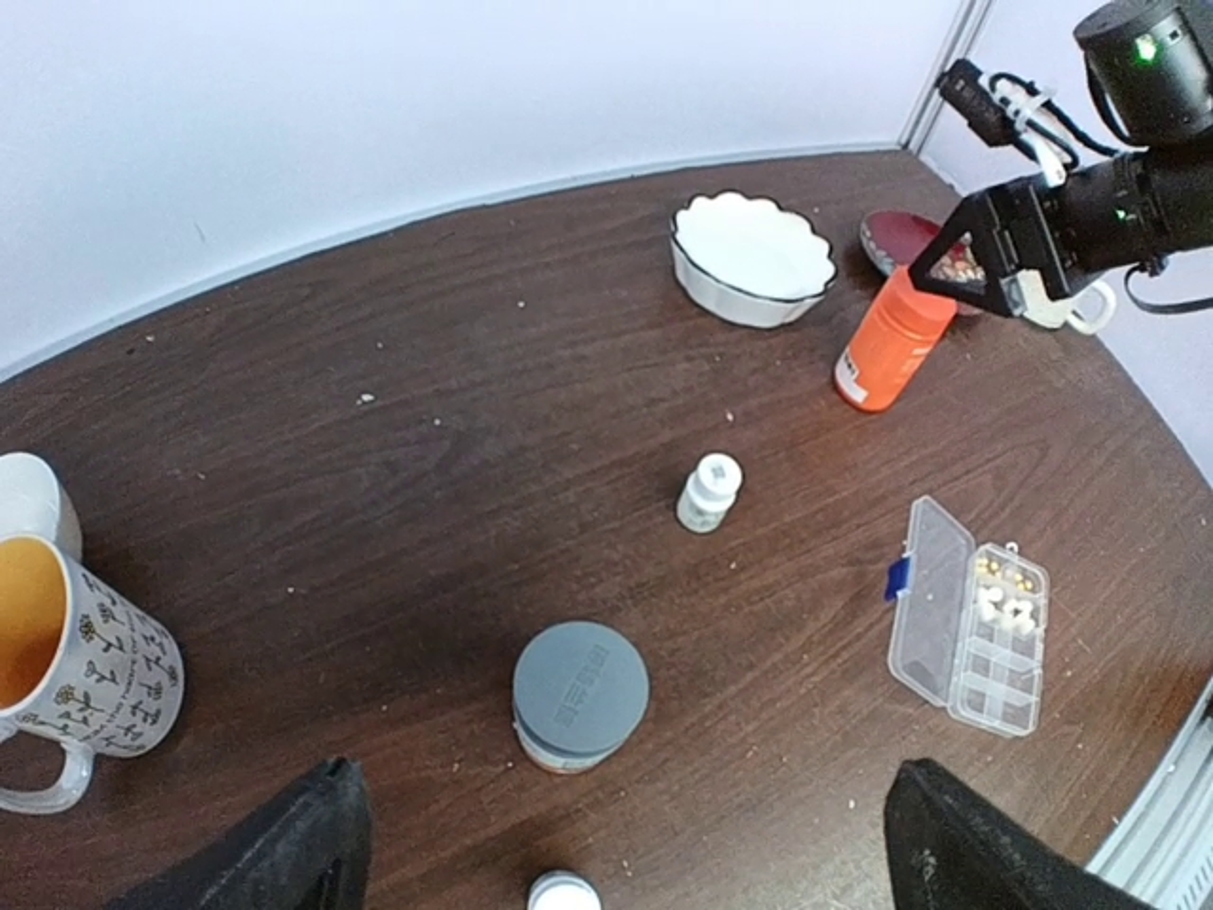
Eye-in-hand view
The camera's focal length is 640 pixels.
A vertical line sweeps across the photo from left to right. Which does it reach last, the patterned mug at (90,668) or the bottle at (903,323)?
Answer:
the bottle
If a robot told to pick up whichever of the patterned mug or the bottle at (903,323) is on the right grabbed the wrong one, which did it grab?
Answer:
the patterned mug
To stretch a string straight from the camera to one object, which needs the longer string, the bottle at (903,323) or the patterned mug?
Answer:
the bottle
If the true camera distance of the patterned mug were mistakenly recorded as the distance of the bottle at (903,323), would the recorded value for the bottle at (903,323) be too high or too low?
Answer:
too low
